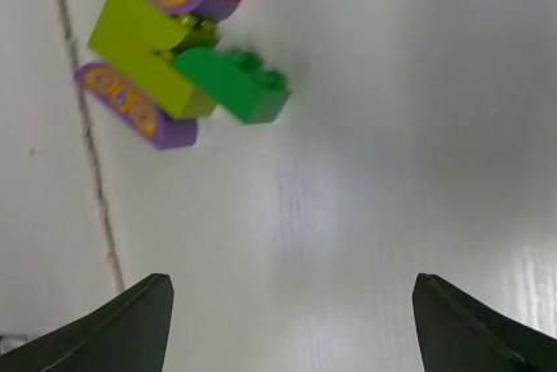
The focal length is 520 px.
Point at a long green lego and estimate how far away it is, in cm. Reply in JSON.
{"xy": [233, 78], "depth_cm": 23.4}
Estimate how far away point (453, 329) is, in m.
0.114
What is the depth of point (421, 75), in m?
0.233
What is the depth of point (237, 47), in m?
0.263
